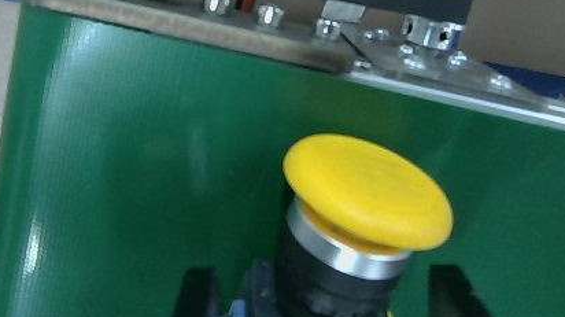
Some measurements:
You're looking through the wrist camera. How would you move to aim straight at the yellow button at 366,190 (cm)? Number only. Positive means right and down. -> (+0.8, -3.4)
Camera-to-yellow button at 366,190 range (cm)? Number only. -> 13.8
